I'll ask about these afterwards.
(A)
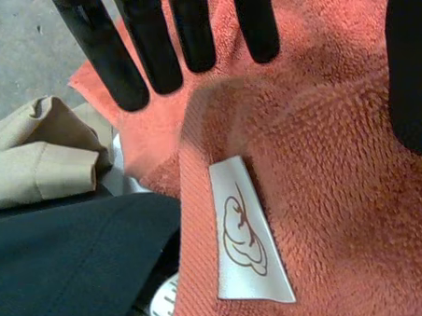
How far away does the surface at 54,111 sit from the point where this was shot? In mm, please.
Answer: approximately 262 millimetres
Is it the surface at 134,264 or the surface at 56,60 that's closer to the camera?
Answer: the surface at 134,264
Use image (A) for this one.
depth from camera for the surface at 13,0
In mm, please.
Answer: approximately 451 millimetres
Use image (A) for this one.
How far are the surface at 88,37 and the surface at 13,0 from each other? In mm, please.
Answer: approximately 420 millimetres
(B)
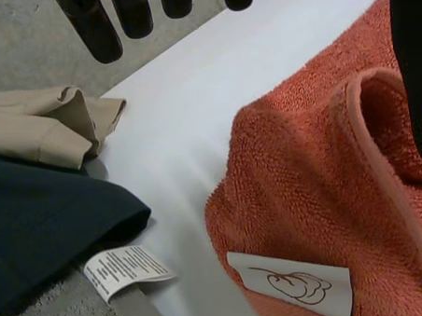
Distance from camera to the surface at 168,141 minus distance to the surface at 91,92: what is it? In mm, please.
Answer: approximately -230 millimetres
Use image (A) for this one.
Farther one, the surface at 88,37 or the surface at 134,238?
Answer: the surface at 134,238
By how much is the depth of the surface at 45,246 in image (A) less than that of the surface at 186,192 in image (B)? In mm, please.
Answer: 106 millimetres
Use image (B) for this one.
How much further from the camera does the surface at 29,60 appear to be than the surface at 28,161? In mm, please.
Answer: approximately 240 millimetres
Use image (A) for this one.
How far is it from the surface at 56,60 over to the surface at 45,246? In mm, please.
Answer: approximately 379 millimetres
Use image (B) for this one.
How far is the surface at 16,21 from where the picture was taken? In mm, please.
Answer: approximately 518 millimetres
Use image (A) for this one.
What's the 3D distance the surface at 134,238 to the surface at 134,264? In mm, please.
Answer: approximately 12 millimetres
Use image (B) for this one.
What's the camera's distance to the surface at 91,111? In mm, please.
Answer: approximately 485 millimetres
